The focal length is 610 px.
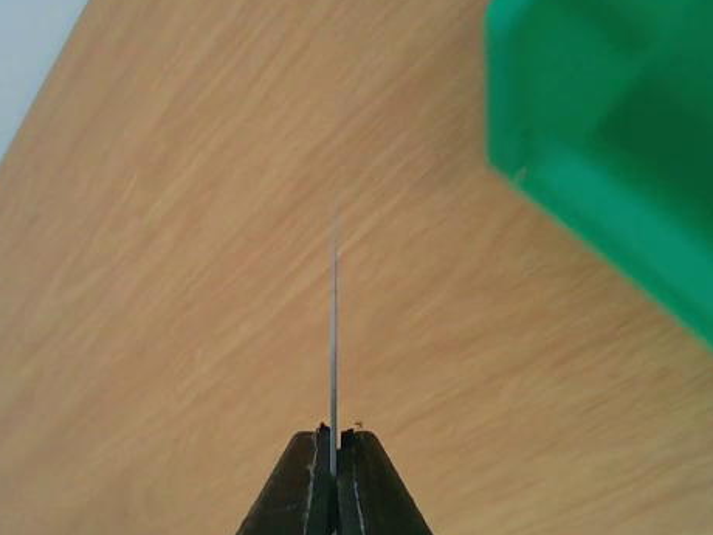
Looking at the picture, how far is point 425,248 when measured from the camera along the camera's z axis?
260 mm

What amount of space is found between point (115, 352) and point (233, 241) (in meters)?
0.150

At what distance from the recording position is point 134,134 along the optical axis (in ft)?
1.350

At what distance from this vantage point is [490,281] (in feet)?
0.789

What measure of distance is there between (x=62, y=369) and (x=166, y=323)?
0.153m

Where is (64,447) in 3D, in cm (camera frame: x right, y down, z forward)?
(-23.0, 14.2, 47.2)

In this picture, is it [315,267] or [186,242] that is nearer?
[315,267]

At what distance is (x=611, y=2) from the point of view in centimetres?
16.7

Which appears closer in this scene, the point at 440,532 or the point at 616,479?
the point at 616,479

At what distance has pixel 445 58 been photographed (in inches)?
10.02

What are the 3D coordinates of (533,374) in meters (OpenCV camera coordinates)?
(0.065, 0.039, 0.229)

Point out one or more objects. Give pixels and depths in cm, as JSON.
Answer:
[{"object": "green bin", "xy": [676, 113], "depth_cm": 19.7}]

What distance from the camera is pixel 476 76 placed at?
0.245 m

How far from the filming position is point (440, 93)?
0.256 metres

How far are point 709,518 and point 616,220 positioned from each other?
0.100 metres

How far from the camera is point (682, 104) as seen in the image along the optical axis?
19.6 cm

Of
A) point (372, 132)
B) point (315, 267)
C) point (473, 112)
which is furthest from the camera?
point (315, 267)

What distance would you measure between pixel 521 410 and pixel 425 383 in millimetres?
43
